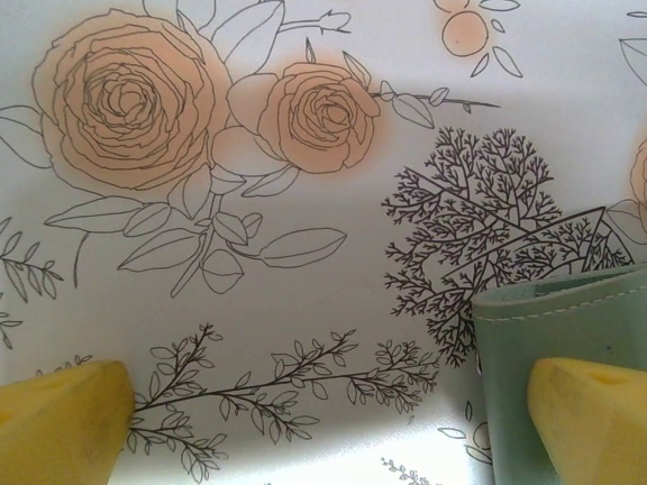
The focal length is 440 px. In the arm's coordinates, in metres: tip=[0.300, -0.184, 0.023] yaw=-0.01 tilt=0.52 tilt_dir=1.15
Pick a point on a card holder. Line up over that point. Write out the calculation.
Card holder: pixel (558, 339)
Spot straight below the gripper: (336, 362)
Offset right in the picture ≈ 0.046 m
Offset up in the picture ≈ 0.006 m
Picture right, in the arm's axes = (cos(yaw), sin(yaw)) = (cos(-0.01), sin(-0.01)) = (1.000, -0.010)
Picture up, in the arm's axes = (-sin(yaw), cos(yaw)) = (0.010, 1.000)
Move = offset right × picture right + offset up × picture up = 0.046 × (1.000, -0.010) + 0.006 × (0.010, 1.000) = (0.046, 0.006) m
New position = tip + move = (0.300, -0.184) + (0.046, 0.006) = (0.346, -0.178) m
Length of the move = √(0.046² + 0.006²) = 0.046 m
Lined up already (within 0.02 m)? 0.046 ≥ 0.02, so no
